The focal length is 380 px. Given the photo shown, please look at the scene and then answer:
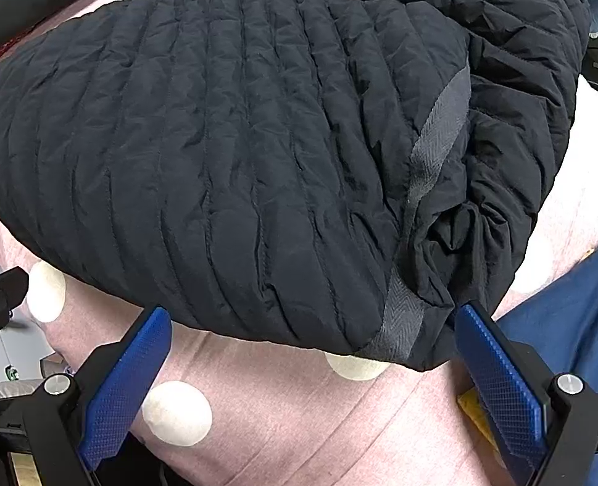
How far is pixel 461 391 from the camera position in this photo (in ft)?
1.063

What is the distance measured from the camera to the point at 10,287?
0.187m

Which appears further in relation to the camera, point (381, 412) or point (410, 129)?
point (381, 412)

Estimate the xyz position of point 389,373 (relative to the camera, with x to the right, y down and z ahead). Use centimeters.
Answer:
(8.4, 12.5, 33.6)

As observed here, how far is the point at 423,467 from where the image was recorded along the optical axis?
0.312 m

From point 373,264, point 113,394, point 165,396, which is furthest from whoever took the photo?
point 165,396

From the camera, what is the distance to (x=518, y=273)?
0.329 meters

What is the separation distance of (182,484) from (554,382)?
402 mm

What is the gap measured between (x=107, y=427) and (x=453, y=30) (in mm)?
233

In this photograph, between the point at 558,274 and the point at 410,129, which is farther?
the point at 558,274

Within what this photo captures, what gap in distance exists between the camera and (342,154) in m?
0.170

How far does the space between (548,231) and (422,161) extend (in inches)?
11.15

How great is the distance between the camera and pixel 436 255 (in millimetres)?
154

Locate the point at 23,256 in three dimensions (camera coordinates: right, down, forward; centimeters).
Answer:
(-37.4, 3.0, 41.4)

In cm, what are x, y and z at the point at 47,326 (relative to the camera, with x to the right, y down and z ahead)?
(-32.6, 11.8, 40.5)

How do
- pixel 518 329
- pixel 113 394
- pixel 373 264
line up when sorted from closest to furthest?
pixel 113 394 → pixel 373 264 → pixel 518 329

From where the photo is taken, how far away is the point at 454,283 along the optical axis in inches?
5.99

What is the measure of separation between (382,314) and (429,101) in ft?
0.318

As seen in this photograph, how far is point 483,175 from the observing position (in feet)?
0.498

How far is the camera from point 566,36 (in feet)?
0.483

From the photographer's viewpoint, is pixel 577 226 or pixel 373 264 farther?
pixel 577 226

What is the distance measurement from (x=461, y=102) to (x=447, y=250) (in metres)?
0.070

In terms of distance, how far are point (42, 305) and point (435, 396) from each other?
1.538 feet
